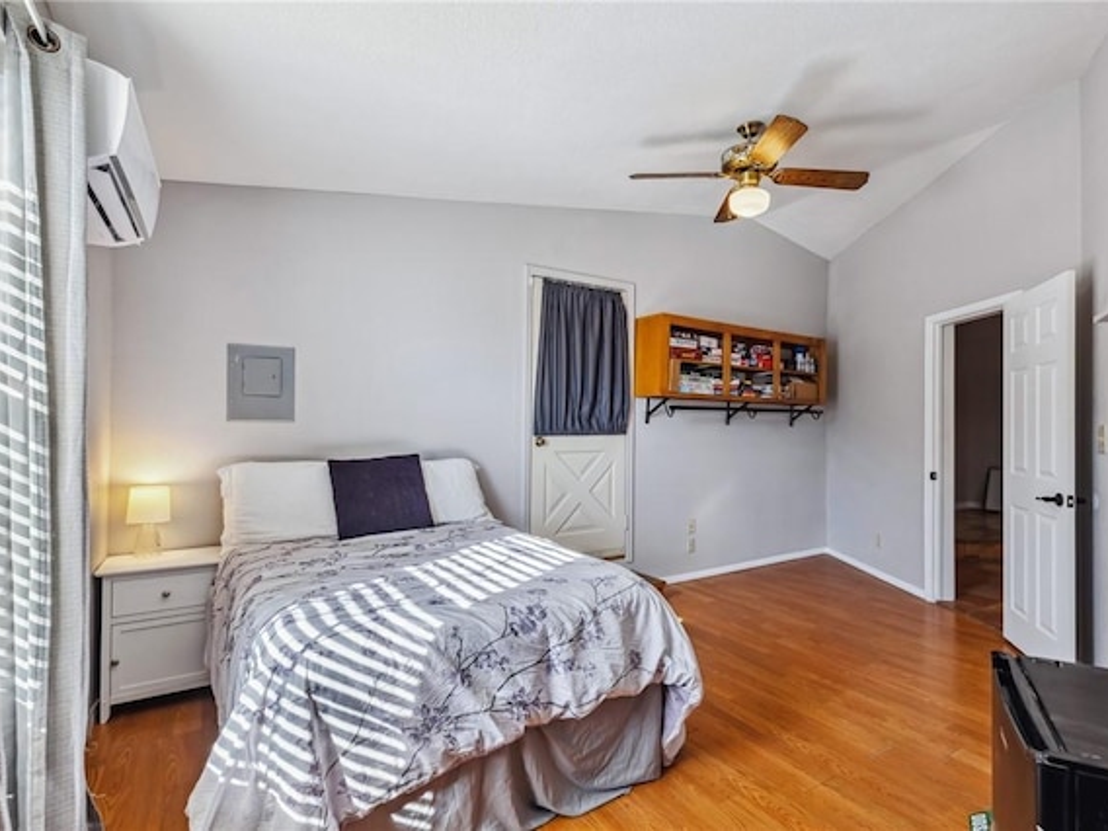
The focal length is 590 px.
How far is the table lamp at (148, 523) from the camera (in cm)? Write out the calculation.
Opposite edges: (148, 484), (148, 554)
Physical size ≈ 32.4 cm
Size in the image = 554 - 484 = 70 px
Depth = focal length × physical size / size in the image = 590 × 32.4 / 70 = 273.1 cm
